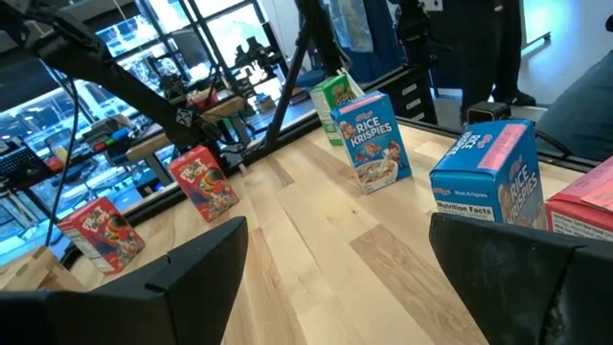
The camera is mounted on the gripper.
Q1. How far ahead of the fingertips is the red cereal box at (579,207), measured along the gripper's pointing direction? Report lengths in centimeters.
A1. About 2.9 cm

